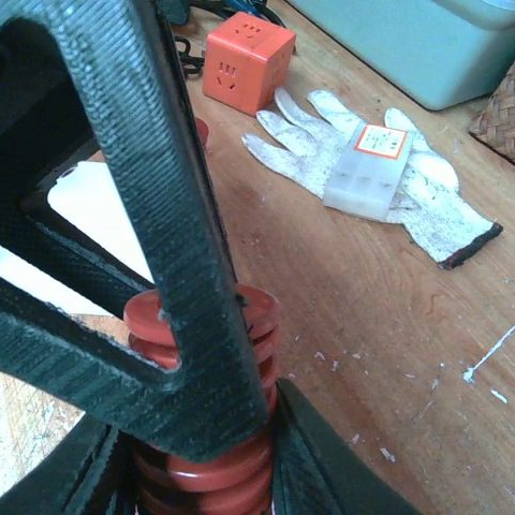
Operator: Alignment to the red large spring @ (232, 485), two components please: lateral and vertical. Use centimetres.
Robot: Right 0.5 centimeters / down 0.2 centimeters.
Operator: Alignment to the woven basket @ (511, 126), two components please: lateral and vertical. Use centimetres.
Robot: Right 26.2 centimeters / up 1.2 centimeters.
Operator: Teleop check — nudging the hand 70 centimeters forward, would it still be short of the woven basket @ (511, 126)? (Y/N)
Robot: N.
